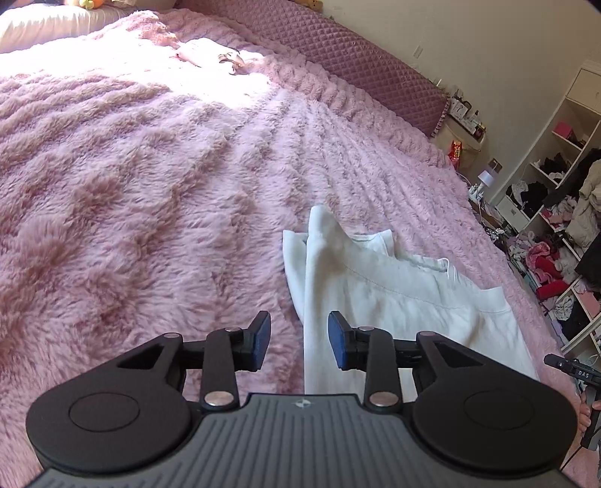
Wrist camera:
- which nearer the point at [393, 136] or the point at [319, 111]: the point at [319, 111]
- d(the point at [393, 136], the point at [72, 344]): 152 cm
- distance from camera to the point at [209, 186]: 29 cm
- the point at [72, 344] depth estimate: 12 cm
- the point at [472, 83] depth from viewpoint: 164 cm
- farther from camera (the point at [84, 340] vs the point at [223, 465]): the point at [84, 340]
